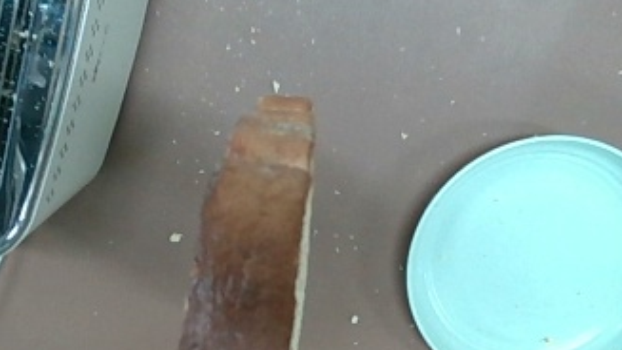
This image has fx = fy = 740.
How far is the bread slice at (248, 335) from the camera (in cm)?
12.4
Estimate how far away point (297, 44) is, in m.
0.510
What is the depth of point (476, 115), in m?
0.524
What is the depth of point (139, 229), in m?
0.553
